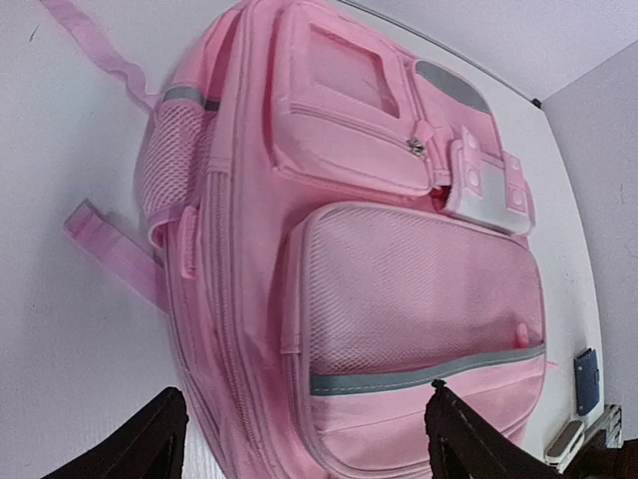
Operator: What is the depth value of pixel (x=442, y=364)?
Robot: approx. 16.8 centimetres
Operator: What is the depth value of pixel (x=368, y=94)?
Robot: approx. 22.1 centimetres
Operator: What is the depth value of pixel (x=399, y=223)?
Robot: approx. 18.8 centimetres
